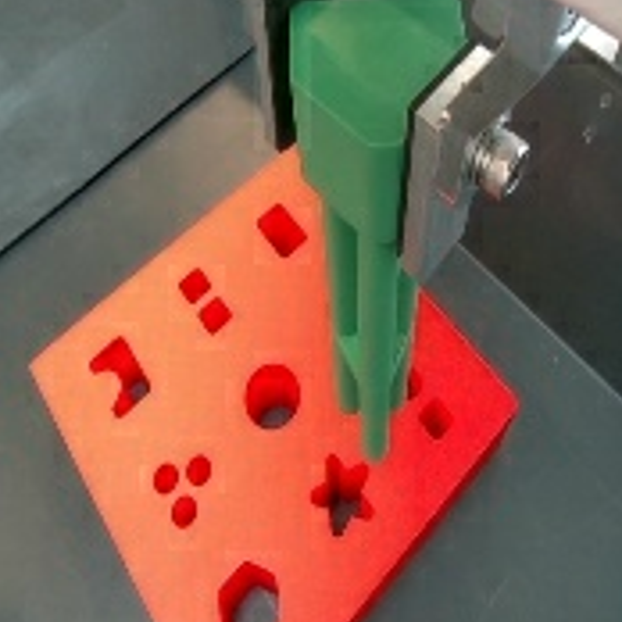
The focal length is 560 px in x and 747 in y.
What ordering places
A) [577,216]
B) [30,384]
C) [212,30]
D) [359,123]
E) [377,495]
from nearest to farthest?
[359,123], [377,495], [577,216], [30,384], [212,30]

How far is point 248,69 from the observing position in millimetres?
557

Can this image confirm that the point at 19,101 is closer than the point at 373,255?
No

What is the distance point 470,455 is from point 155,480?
7.59 inches

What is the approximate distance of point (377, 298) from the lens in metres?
0.157

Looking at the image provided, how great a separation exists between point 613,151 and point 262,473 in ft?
0.833

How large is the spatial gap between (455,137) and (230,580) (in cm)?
26.8

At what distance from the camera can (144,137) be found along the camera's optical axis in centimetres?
52.4

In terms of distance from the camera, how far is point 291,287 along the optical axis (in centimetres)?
39.0

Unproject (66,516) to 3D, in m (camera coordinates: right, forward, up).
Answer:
(-0.166, 0.385, -0.105)

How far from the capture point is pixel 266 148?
515 mm

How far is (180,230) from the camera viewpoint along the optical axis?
0.479 m

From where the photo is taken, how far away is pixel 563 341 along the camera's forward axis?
1.387 feet

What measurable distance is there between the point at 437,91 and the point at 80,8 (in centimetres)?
47.5

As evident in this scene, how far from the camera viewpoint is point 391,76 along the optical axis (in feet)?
0.394

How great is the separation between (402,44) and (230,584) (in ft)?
0.869

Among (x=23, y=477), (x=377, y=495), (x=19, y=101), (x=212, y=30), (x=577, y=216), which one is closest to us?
(x=377, y=495)

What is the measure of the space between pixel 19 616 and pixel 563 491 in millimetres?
362

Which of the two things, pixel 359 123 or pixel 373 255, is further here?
pixel 373 255

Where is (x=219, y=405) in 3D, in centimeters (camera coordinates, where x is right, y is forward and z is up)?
(-5.8, 35.9, -4.5)

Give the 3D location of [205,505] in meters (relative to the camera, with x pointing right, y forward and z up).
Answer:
(-0.062, 0.335, -0.087)

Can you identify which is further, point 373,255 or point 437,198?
point 373,255

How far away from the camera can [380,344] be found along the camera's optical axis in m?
0.175
